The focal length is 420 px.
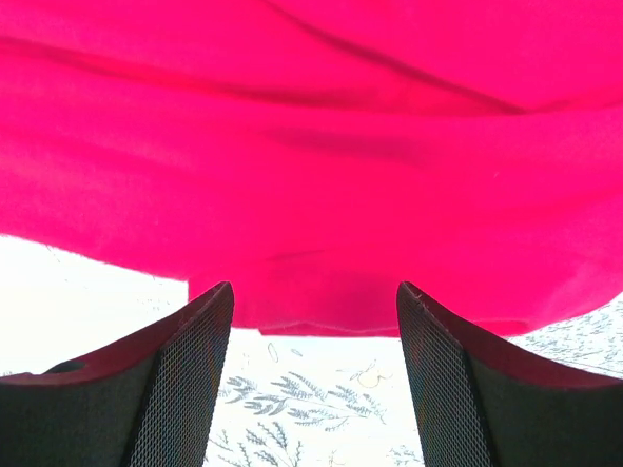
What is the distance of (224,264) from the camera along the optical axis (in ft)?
0.709

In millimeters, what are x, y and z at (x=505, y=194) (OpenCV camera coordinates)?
(87, -17, 184)

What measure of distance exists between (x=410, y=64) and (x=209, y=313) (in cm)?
13.0

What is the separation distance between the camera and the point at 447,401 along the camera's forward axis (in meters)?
0.090

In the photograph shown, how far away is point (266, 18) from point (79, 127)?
106 millimetres

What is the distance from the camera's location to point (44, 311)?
9.90 inches

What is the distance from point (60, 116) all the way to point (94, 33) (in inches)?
1.77

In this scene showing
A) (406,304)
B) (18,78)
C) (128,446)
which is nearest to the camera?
(128,446)

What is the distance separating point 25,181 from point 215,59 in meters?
0.123

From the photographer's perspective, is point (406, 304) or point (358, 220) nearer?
point (406, 304)

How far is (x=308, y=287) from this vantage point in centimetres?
21.0

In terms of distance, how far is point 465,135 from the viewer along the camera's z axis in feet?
0.576

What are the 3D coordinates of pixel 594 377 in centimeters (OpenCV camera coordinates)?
(4.6, 2.3, 6.5)

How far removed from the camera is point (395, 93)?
0.596 feet

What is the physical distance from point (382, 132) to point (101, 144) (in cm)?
13.6

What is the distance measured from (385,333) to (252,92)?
13.7 cm

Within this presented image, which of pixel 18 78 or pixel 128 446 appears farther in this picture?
pixel 18 78

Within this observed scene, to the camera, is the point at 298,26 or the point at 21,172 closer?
the point at 298,26

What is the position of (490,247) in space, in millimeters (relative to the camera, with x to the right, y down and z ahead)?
(84, 6, 192)

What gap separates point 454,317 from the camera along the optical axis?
10.6 cm

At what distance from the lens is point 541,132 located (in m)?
0.172

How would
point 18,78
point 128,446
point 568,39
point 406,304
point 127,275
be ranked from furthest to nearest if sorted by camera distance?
point 127,275 → point 18,78 → point 568,39 → point 406,304 → point 128,446

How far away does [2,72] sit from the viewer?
199mm
